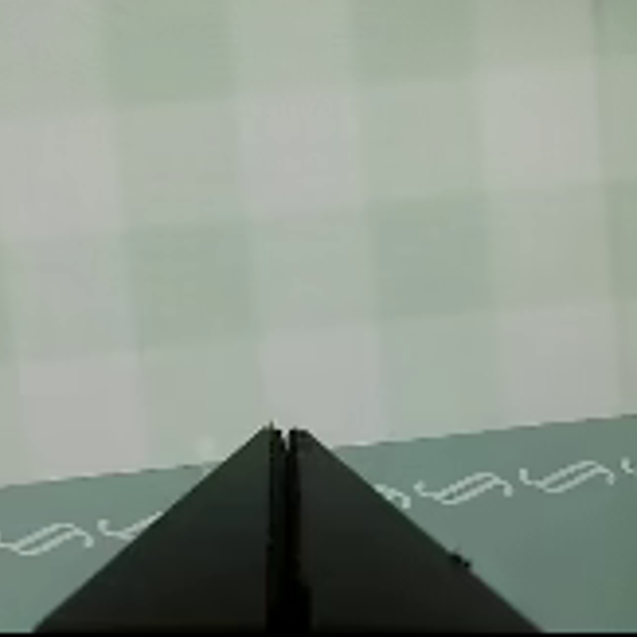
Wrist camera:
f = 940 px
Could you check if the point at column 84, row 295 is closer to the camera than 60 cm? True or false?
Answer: True.
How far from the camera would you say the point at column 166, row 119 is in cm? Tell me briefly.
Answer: 29.9 cm, roughly.
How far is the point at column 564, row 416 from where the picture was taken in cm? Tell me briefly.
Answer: Looks like 31.1 cm.
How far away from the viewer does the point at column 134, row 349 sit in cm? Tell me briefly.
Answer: The camera is 30.1 cm from the point at column 134, row 349.
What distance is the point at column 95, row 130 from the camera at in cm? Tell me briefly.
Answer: Depth: 29.7 cm.
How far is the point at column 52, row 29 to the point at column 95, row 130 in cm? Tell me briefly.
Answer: 3.4 cm or so.
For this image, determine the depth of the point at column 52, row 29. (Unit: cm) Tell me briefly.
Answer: 29.5 cm, roughly.
